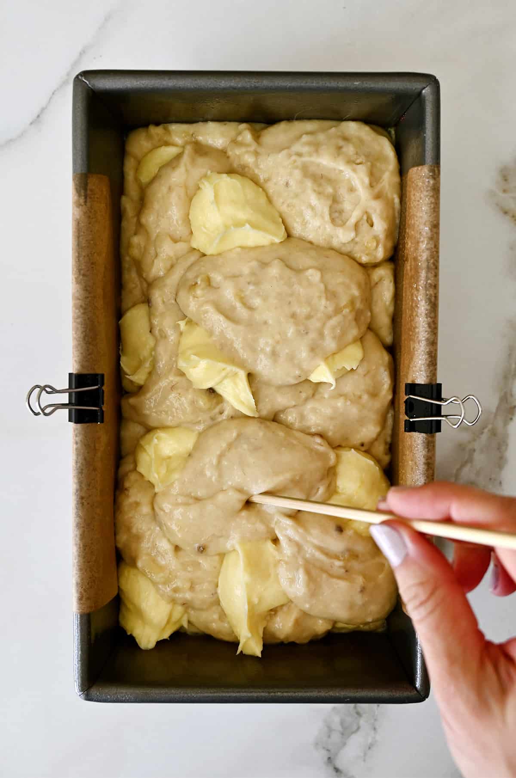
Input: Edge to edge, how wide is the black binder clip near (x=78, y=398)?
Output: 1.9 centimetres
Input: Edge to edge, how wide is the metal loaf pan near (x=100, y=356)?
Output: 13.5 centimetres
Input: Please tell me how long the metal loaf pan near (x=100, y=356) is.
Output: 23.8 centimetres
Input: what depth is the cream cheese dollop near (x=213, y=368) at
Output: 36.9 centimetres
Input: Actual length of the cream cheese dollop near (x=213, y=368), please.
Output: 4.7 centimetres
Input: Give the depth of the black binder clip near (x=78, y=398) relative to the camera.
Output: 36.0 centimetres
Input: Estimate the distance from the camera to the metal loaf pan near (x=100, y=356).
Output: 36.5 centimetres
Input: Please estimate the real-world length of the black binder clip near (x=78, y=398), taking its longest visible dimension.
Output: 2.9 centimetres
